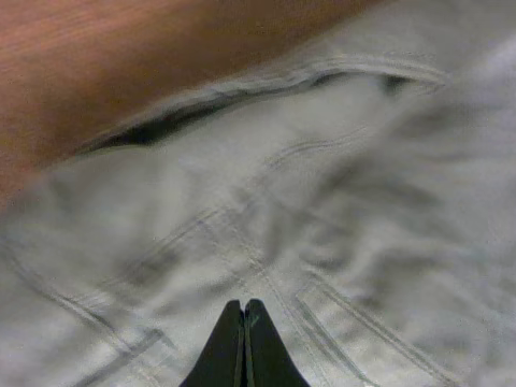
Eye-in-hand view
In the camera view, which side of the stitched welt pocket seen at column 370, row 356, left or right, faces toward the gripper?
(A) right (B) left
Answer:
(B)
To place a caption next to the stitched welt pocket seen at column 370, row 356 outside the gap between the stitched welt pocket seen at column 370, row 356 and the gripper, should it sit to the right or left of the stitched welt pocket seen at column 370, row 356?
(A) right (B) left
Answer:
(A)
